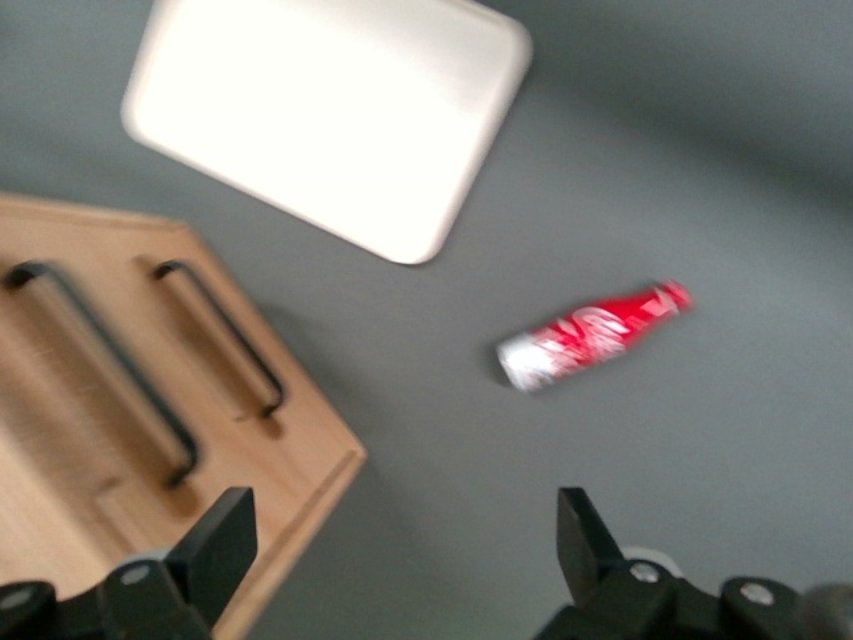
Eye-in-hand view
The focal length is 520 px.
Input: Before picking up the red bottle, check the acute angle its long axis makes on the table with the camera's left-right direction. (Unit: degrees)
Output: 24
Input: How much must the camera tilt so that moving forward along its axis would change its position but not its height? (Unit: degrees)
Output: 79
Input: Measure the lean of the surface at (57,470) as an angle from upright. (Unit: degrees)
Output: 0
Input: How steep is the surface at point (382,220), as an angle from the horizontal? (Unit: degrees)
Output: 1
